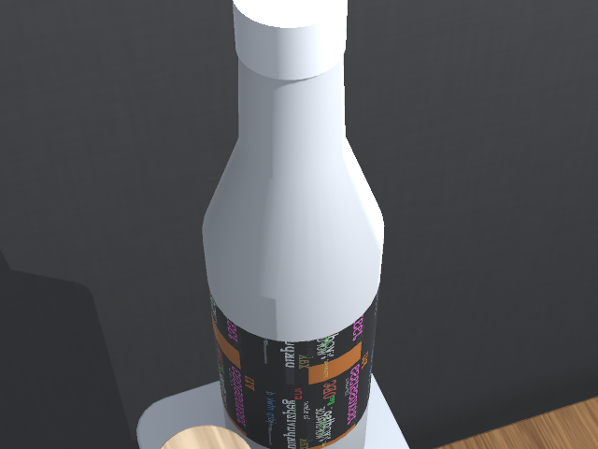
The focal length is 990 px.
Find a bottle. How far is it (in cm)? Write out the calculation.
Pixel: (293, 238)
Endpoints: (203, 224), (383, 224)
Size in the image = 383 - 203 = 180 px
True size ≈ 5.8 cm
Depth = focal length · true size / size in the image = 990 · 5.8 / 180 = 31.9 cm
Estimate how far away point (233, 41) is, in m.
0.387
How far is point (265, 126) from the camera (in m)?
0.274
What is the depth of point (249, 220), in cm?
29.8
